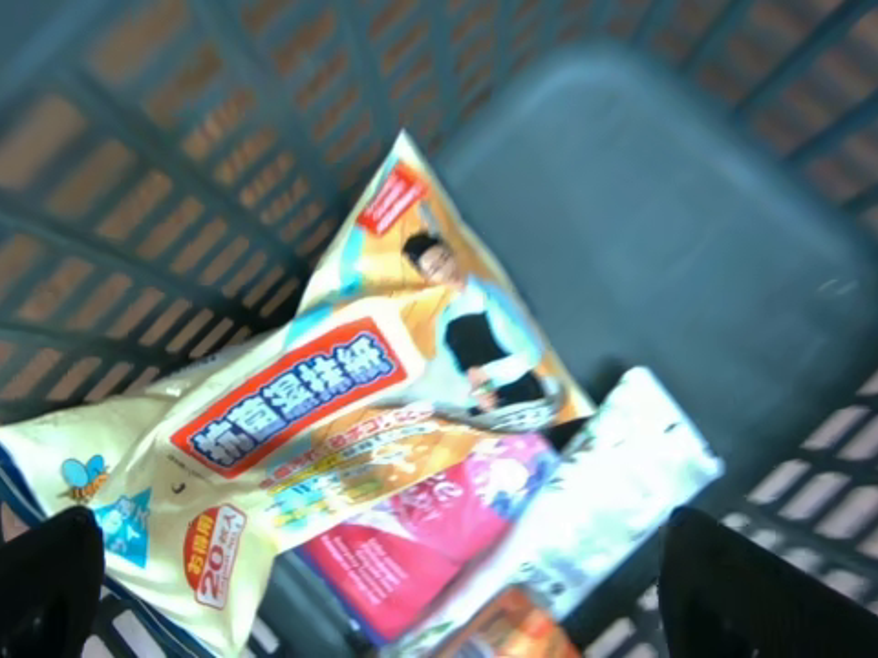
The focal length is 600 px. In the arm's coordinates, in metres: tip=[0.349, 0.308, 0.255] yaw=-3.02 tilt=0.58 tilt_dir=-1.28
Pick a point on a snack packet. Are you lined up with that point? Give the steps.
Snack packet: at (641, 463)
Spot straight below the gripper: (407, 453)
Gap right in the picture ≈ 0.109 m
Gap up in the picture ≈ -0.007 m
Picture right, in the arm's axes = (cos(yaw), sin(yaw)) = (cos(-3.02), sin(-3.02)) = (-0.993, -0.121)
Picture up, in the arm's axes = (-sin(yaw), cos(yaw)) = (0.121, -0.993)
Move = gap right · picture right + gap up · picture up = 0.109 · (-0.993, -0.121) + (-0.007) · (0.121, -0.993) = (-0.109, -0.006) m
Target = tip + move = (0.349, 0.308) + (-0.109, -0.006) = (0.240, 0.302) m
Distance to move = √((-0.109)² + (-0.006)²) = 0.109 m
Lined up (within 0.02 m)? 0.109 ≥ 0.02, so no
